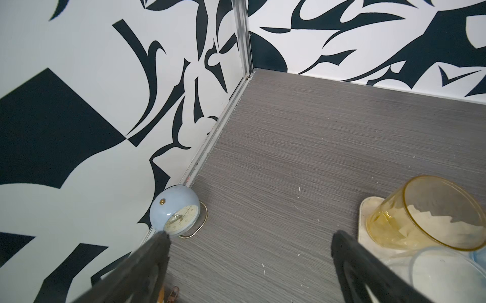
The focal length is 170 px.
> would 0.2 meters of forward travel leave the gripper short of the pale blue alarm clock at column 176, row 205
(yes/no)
no
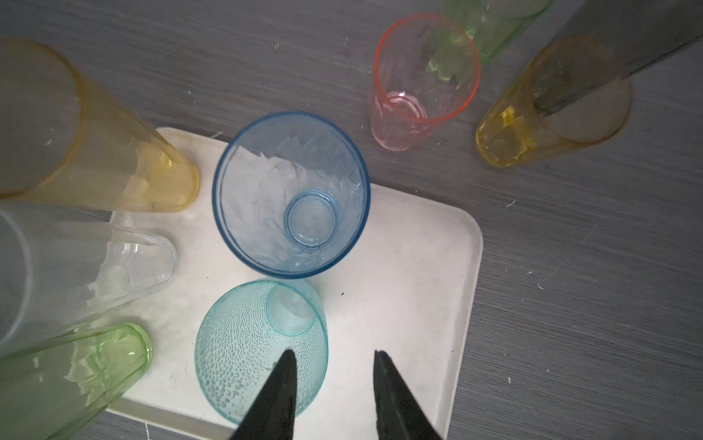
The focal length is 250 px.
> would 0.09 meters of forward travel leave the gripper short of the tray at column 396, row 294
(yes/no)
yes
